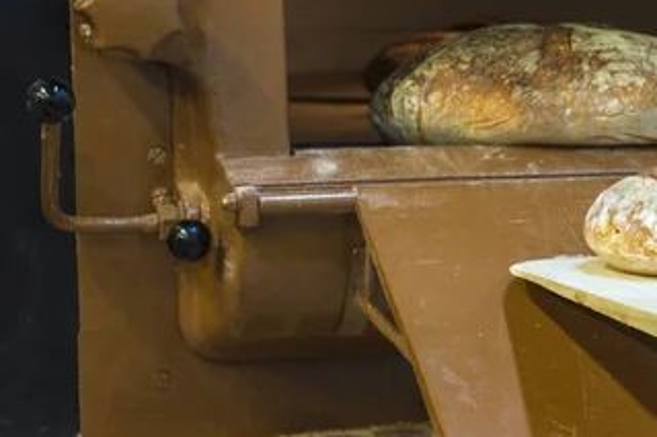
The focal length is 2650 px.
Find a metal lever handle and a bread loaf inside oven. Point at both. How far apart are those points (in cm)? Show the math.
Metal lever handle: at (52, 122), depth ≈ 188.5 cm
Bread loaf inside oven: at (551, 89), depth ≈ 198.9 cm
Difference across the image ≈ 35.3 cm
Depth difference = 198.9 − 188.5 = 10.4 cm
Distance = √(difference across the image² + depth difference²) = √(35.3² + 10.4²) = 36.8 cm
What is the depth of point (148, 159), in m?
2.00
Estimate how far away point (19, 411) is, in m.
2.00
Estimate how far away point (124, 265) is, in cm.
200.2
